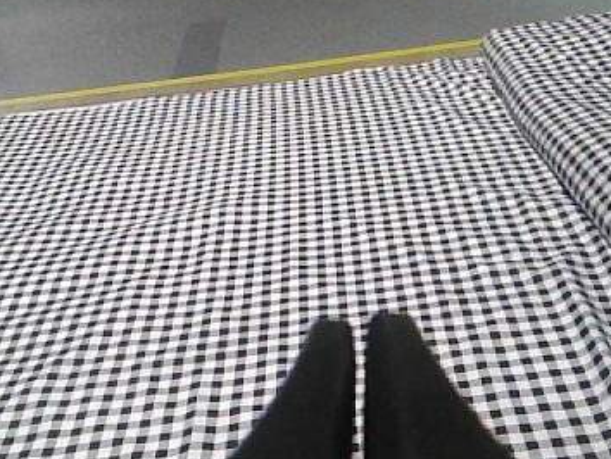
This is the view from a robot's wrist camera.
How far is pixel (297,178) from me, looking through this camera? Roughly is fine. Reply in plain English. The estimated depth of pixel (297,178) from the camera is 1.17 meters.
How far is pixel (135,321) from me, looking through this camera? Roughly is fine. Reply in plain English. The estimated depth of pixel (135,321) from the camera is 0.93 meters.
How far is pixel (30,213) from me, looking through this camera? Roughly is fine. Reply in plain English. The estimated depth of pixel (30,213) from the camera is 1.21 meters.
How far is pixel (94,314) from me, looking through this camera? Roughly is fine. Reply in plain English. The estimated depth of pixel (94,314) from the camera is 0.96 meters.
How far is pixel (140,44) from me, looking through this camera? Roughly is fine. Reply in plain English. The estimated depth of pixel (140,44) from the camera is 3.60 meters.
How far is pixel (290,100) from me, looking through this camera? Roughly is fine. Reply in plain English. The estimated depth of pixel (290,100) from the camera is 1.43 meters.
